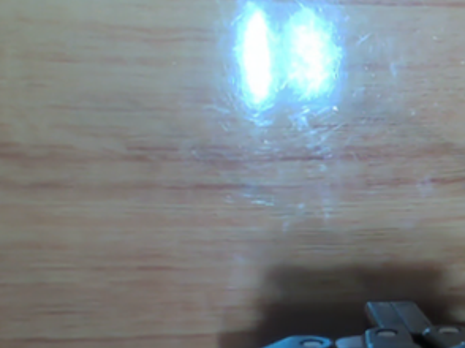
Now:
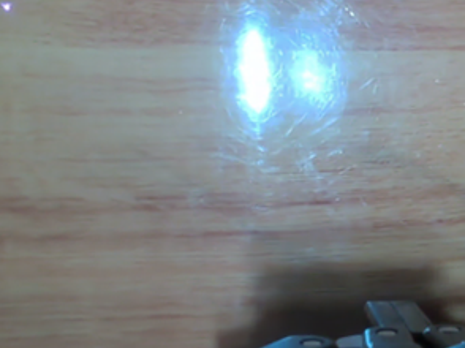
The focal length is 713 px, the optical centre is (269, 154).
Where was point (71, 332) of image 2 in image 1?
[59, 281]
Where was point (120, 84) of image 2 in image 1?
[115, 32]
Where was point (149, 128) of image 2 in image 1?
[142, 78]
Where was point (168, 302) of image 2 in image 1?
[157, 253]
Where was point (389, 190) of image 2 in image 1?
[383, 147]
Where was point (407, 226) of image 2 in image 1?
[400, 184]
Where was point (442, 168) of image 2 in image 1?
[437, 126]
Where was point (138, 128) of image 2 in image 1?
[131, 78]
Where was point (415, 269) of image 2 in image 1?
[406, 228]
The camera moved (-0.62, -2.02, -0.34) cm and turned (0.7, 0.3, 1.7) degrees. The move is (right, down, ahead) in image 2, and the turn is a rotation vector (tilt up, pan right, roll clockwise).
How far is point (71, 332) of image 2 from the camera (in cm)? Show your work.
In image 1: (59, 281)
Lens distortion: small
Without the rotation = (59, 281) rotated by (-0.7, -0.3, -1.7) degrees = (58, 296)
Parallax in y = 296 − 332 = -36 px
Pixels from centre = 296 − 154 = 142 px
Depth = (focal length × move down − pixels from centre × move ahead) / parallax = (713 × (-2.02) − 142 × (-0.34)) / (-36) = (-1440.26 − (-48.28)) / (-36) = -1391.98 / (-36) = 38.7 cm
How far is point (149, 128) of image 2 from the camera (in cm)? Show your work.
In image 1: (142, 78)
Lens distortion: small
Without the rotation = (142, 78) rotated by (-0.7, -0.3, -1.7) degrees = (136, 91)
Parallax in y = 91 − 128 = -37 px
Pixels from centre = 91 − 154 = -63 px
Depth = (focal length × move down − pixels from centre × move ahead) / parallax = (713 × (-2.02) − (-63) × (-0.34)) / (-37) = (-1440.26 − 21.42) / (-37) = -1461.68 / (-37) = 39.5 cm
